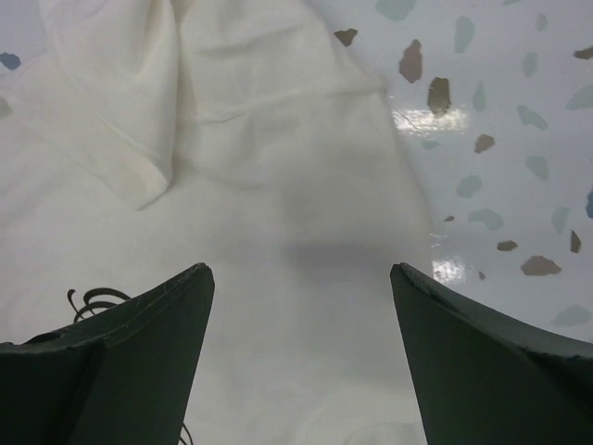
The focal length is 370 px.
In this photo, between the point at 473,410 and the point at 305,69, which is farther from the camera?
the point at 305,69

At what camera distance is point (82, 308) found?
8.93 inches

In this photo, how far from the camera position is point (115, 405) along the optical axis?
73mm

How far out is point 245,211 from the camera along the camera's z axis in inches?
8.21

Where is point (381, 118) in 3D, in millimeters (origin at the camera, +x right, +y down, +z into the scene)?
(41, -59, 194)

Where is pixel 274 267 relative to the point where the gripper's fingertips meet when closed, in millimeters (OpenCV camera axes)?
(-16, 5, 63)

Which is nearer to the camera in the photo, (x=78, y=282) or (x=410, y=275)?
(x=410, y=275)

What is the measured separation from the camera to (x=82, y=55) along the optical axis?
0.655ft

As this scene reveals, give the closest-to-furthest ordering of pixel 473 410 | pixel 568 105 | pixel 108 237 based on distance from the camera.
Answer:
pixel 473 410, pixel 568 105, pixel 108 237

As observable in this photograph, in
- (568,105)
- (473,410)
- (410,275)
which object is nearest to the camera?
(473,410)

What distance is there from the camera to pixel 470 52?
7.27 inches

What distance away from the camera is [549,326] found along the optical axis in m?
0.206

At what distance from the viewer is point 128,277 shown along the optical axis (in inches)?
8.69

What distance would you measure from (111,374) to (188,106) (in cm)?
16.3

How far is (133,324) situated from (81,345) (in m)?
0.018

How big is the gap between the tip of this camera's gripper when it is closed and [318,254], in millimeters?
61

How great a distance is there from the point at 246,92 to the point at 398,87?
0.267 ft

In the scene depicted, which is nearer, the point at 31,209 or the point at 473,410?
the point at 473,410

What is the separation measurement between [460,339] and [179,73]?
0.624ft

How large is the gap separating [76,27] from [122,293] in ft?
0.501

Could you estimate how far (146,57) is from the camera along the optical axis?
0.647 ft

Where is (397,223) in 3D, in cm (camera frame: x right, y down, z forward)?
(5.2, -0.2, 20.3)

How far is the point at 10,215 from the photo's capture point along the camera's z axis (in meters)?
0.220

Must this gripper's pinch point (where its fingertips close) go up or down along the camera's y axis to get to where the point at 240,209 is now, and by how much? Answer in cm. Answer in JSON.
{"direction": "up", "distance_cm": 2.8}

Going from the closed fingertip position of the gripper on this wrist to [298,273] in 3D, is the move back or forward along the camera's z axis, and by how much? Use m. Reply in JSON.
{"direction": "forward", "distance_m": 0.063}

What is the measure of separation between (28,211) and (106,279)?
6.2 centimetres

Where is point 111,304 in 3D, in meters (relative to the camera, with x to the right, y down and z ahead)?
(-0.120, 0.047, 0.225)
